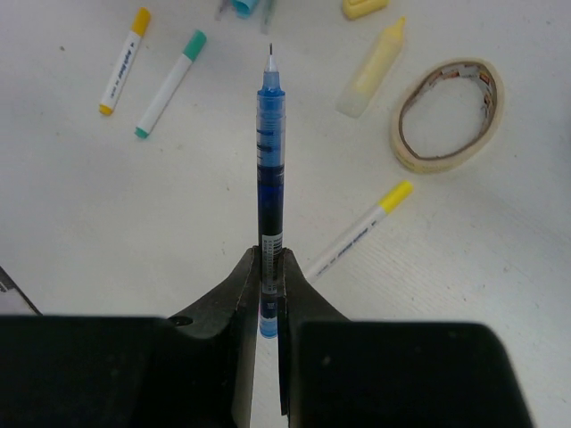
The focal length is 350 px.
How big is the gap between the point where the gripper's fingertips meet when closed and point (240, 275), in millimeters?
39

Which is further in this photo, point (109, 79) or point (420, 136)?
point (109, 79)

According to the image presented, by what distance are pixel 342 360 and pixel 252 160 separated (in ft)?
0.971

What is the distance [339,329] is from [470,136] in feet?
1.000

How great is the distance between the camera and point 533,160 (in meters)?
0.276

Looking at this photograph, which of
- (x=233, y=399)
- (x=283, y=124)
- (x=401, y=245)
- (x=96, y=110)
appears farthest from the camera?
(x=96, y=110)

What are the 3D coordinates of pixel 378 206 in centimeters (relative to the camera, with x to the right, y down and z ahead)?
(7.6, -1.0, 28.5)

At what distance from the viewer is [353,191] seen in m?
0.296

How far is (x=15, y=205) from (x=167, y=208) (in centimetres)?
17.1

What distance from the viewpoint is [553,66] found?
28.8 centimetres

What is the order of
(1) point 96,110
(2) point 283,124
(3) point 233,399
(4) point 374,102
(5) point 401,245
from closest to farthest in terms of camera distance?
1. (3) point 233,399
2. (2) point 283,124
3. (5) point 401,245
4. (4) point 374,102
5. (1) point 96,110

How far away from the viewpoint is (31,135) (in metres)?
0.370

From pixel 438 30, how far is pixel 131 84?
30.3 cm

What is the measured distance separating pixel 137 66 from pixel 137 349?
1.296 ft

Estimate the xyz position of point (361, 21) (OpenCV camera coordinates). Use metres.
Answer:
(0.072, -0.187, 0.327)

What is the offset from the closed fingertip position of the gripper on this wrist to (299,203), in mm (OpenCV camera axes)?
(18, -30, 153)

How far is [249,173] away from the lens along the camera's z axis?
0.316 metres

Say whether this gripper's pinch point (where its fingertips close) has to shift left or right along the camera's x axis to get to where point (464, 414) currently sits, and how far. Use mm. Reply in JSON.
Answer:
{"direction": "right", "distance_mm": 21}

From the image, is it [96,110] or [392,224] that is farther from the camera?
[96,110]

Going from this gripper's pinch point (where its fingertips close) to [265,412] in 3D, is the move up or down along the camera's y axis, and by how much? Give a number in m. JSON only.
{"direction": "down", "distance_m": 0.135}

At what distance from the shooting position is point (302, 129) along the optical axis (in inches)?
12.44

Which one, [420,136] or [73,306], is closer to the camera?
[420,136]

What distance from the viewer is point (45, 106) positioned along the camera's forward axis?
37.5cm

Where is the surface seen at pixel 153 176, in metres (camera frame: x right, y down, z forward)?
(-0.127, -0.041, 0.333)

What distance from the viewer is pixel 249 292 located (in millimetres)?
107

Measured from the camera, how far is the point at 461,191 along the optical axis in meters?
0.281

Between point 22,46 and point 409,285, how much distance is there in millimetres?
488
